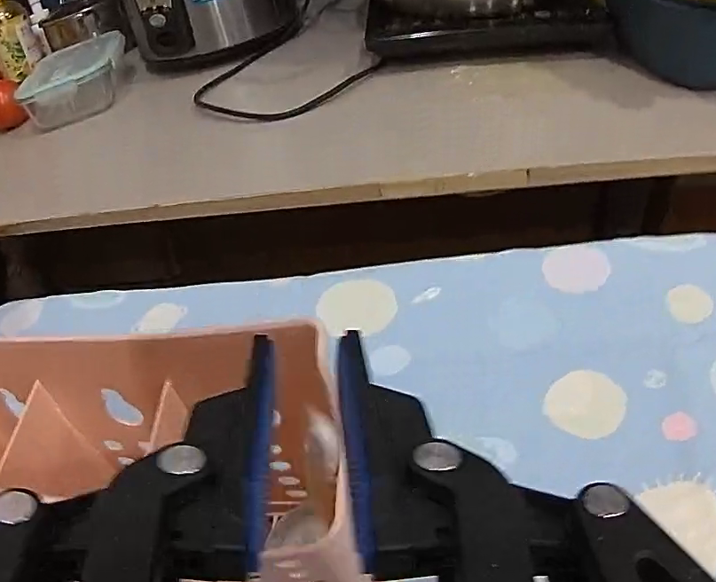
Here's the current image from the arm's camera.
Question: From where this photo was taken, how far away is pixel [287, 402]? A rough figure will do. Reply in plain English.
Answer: Seen from the camera, pixel [287, 402] lies at a depth of 8in.

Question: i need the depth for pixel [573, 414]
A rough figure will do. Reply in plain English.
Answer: From the viewpoint of this photo, pixel [573, 414] is 11in away.

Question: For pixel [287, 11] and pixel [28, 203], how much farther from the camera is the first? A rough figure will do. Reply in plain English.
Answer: In this image, pixel [287, 11] is behind pixel [28, 203] by roughly 8in.

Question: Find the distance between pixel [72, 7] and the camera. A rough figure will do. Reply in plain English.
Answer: As far as I can tell, pixel [72, 7] is 30in from the camera.

